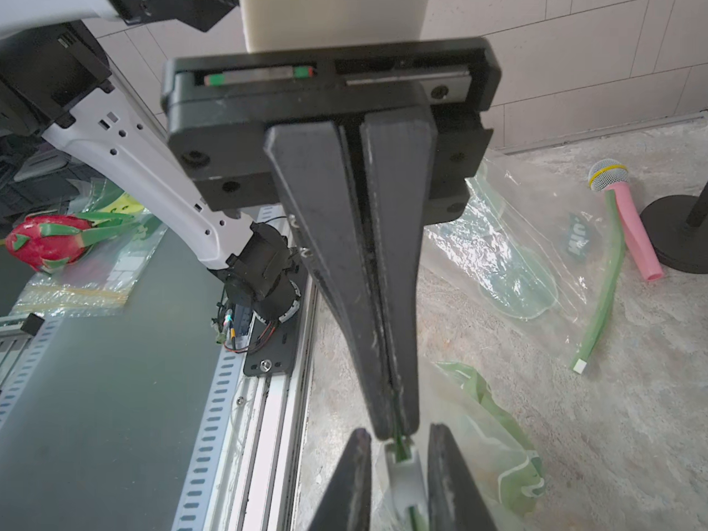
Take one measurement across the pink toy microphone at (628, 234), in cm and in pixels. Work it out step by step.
Physical size ≈ 16.5 cm
Opposite edges: (602, 160), (643, 277)
Size in the image = √((643 - 602)² + (277 - 160)²) = 124 px
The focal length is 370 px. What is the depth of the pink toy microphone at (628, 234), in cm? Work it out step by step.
Distance from the camera = focal length · physical size / size in the image = 370 · 16.5 / 124 = 49.2 cm
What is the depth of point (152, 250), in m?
0.721
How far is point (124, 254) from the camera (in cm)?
72.9
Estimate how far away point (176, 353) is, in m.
0.569
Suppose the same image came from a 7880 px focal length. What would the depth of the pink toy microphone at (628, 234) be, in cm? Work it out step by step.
Distance from the camera = focal length · physical size / size in the image = 7880 · 16.5 / 124 = 1048.5 cm
